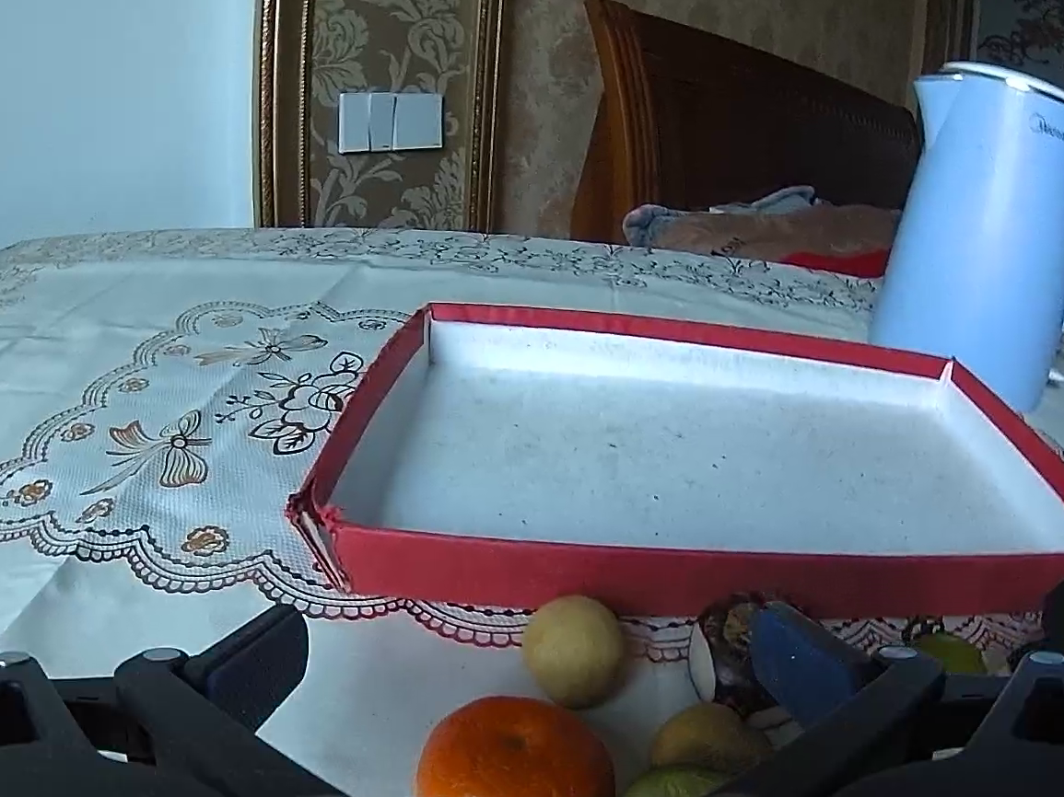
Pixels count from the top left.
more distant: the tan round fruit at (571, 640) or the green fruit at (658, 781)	the tan round fruit
